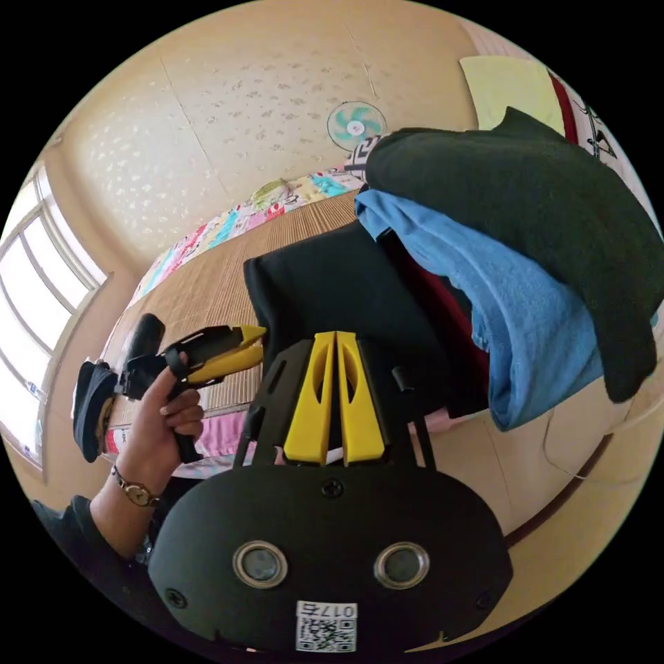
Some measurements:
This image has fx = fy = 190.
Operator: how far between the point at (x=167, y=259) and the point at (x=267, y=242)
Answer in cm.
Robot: Just about 113.9 cm.
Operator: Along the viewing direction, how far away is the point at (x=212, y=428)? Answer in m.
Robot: It's 0.277 m away.
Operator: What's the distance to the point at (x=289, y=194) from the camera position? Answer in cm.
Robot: 94.1 cm from the camera.
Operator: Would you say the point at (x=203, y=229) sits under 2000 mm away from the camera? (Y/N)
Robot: Y
